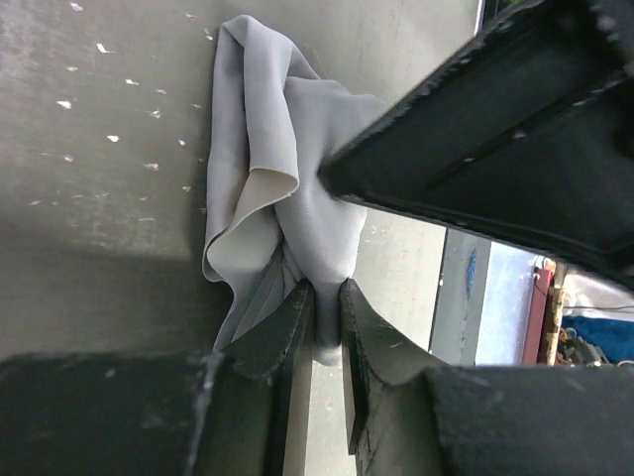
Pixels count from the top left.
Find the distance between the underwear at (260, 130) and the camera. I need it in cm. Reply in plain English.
The underwear at (260, 130) lies at roughly 10.9 cm from the camera.
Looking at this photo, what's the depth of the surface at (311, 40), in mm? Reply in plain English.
From where the picture was taken, the surface at (311, 40) is about 146 mm away.
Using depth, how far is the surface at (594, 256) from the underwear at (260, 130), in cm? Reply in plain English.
Taking depth into account, the surface at (594, 256) and the underwear at (260, 130) are 9.2 cm apart.
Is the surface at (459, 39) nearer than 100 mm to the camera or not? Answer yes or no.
no
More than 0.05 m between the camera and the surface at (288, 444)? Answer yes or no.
yes
